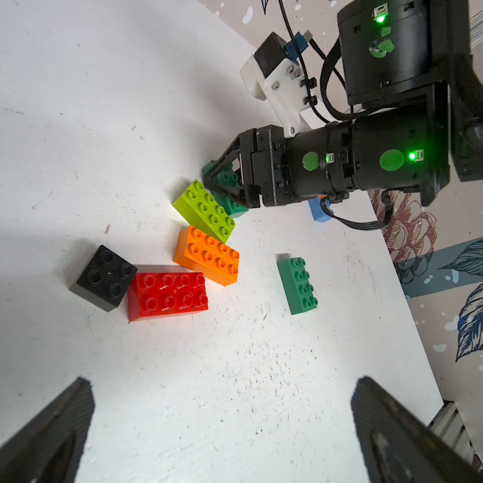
**So is the orange brick at pixel 203,254 closer to the fingertips, or the black square brick at pixel 101,285? Answer in JSON.**
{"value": "black square brick"}

